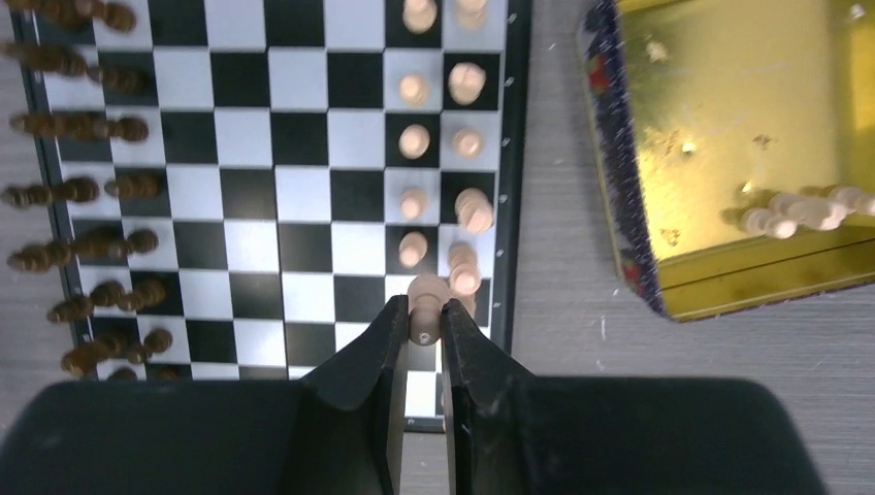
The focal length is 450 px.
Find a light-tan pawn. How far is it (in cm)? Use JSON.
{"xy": [475, 211], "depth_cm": 20.3}
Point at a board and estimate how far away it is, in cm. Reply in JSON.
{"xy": [274, 112], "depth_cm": 24.8}
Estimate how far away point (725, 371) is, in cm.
29.4
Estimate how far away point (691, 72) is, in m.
0.246
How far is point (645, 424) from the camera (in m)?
0.032
